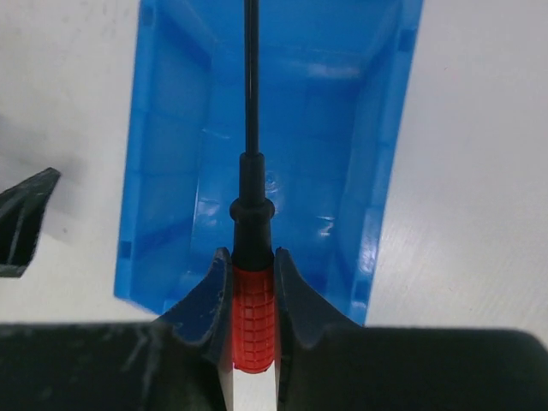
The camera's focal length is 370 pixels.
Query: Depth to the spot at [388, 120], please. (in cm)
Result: About 19.9 cm
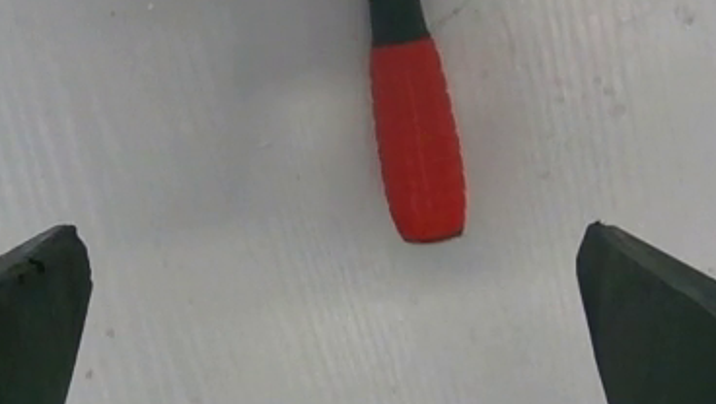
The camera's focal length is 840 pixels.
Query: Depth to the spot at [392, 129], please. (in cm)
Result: About 22.9 cm
